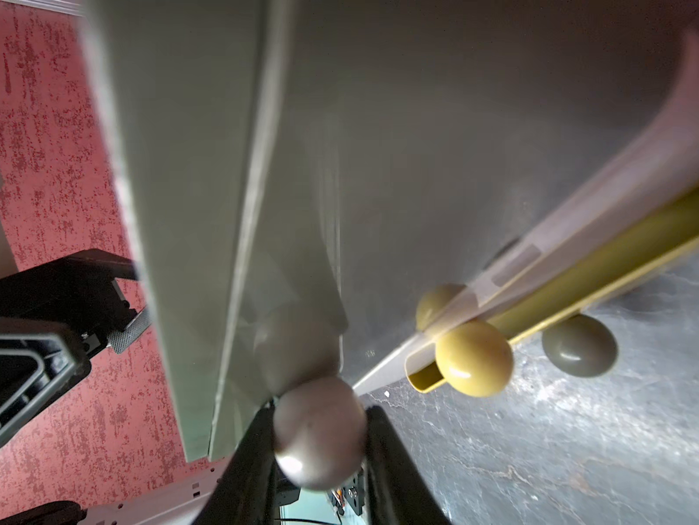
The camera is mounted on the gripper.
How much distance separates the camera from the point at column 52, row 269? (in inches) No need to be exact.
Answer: 6in
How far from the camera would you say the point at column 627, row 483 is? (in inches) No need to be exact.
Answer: 7in
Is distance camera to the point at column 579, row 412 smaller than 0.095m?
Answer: No
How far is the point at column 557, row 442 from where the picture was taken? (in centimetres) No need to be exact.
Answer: 21cm
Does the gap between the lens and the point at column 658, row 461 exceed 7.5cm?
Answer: Yes
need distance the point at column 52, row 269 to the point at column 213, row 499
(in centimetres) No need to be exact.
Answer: 18cm
